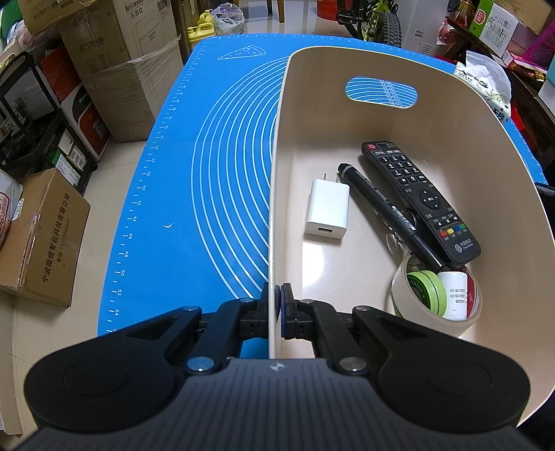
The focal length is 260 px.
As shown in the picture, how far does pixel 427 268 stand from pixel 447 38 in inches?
54.58

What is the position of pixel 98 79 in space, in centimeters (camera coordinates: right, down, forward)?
(-62.6, -50.9, 61.8)

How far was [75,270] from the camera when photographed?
0.66 metres

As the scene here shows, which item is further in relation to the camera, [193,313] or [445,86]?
[445,86]

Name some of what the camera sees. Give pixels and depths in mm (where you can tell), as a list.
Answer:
- beige bin (451,103): 212 mm
- tape roll (409,312)
- blue mat (215,167): 272 mm
- black remote (419,197): 218 mm
- white bottle (454,295): 171 mm
- white charger (326,207): 222 mm

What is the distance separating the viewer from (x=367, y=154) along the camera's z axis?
0.26 m

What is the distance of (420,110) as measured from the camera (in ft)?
0.78

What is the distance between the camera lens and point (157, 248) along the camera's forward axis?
9.02 inches

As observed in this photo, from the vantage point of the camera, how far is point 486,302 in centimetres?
17.7

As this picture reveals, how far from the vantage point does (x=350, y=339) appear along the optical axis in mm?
70

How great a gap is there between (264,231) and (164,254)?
97 mm

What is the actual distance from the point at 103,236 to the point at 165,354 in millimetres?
878

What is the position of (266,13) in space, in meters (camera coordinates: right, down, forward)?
(-0.109, -1.792, 1.628)

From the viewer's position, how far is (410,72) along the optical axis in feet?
0.67

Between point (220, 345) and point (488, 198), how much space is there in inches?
10.09

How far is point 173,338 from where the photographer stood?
68 millimetres

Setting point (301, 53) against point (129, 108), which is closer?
point (301, 53)

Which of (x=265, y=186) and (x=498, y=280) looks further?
(x=265, y=186)
